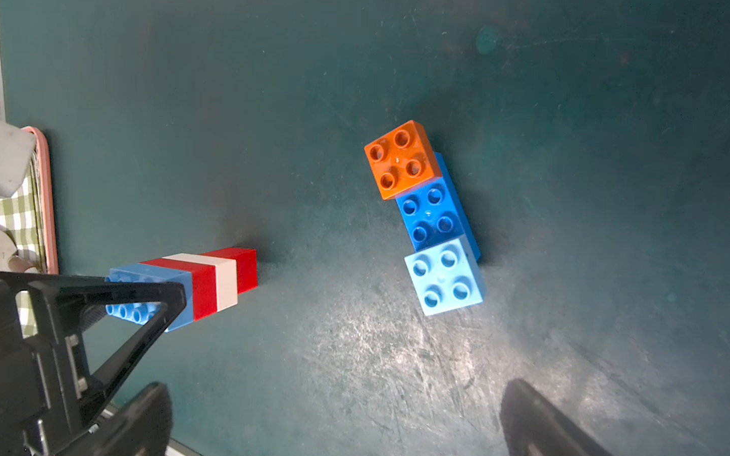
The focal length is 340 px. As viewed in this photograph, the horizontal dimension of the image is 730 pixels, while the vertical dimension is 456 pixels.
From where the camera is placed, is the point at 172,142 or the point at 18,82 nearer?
the point at 172,142

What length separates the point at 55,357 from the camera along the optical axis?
13.2 centimetres

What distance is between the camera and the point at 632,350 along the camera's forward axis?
19.4cm

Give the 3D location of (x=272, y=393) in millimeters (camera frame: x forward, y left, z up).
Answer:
(297, 83, -136)

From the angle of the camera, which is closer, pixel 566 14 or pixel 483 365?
pixel 566 14

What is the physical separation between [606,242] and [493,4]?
137 millimetres

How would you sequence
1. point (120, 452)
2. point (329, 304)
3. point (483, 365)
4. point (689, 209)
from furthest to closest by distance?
point (329, 304) → point (483, 365) → point (689, 209) → point (120, 452)

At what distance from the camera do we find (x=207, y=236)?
314 millimetres

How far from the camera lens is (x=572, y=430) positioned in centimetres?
7.9

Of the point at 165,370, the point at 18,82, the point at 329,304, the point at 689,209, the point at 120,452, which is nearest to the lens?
the point at 120,452

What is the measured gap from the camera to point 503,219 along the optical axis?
0.211m

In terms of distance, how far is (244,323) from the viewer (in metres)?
0.303

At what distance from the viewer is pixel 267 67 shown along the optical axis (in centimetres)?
26.9

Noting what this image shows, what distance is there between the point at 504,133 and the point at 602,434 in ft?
0.526

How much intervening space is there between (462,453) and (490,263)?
0.118m

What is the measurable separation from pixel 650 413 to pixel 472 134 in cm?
16.1

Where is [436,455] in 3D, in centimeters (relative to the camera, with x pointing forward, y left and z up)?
(24.1, -4.6, -14.2)

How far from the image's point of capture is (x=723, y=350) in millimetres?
181

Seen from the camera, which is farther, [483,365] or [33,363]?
[483,365]

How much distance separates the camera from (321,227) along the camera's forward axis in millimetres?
261

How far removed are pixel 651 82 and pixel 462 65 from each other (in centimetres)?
8.9

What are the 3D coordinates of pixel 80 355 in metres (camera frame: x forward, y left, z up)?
(0.142, 0.130, -0.055)

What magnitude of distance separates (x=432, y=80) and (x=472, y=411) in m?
0.196
